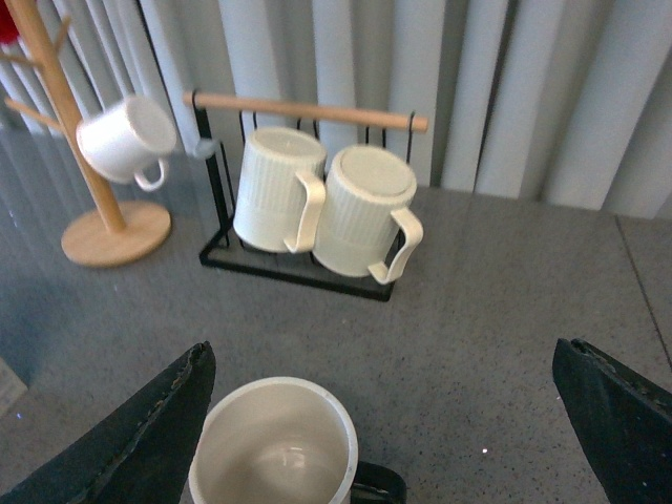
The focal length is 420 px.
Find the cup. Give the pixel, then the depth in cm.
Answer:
(272,446), 30.7 cm

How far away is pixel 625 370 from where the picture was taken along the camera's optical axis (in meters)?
0.08

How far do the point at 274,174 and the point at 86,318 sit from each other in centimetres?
25.6

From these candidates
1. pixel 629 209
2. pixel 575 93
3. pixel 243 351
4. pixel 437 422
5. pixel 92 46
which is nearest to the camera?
pixel 437 422

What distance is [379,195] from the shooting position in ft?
1.12

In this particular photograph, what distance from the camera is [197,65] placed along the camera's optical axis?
0.62 meters

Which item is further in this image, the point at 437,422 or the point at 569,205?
the point at 569,205

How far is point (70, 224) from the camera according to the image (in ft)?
1.87

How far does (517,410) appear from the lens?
13.74 inches

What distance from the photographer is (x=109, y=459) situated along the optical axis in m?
0.06

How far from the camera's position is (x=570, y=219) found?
1.871 feet

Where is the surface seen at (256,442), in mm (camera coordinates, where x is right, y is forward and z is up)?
(-56, 292, -130)

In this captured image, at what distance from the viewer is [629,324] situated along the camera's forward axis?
42.2 centimetres

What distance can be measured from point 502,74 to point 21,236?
0.66 m

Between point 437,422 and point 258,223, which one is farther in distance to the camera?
point 258,223

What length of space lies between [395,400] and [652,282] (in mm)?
342

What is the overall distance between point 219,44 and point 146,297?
38.0 cm

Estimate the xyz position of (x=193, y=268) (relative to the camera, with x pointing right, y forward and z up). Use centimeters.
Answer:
(-16.9, 49.4, -1.3)
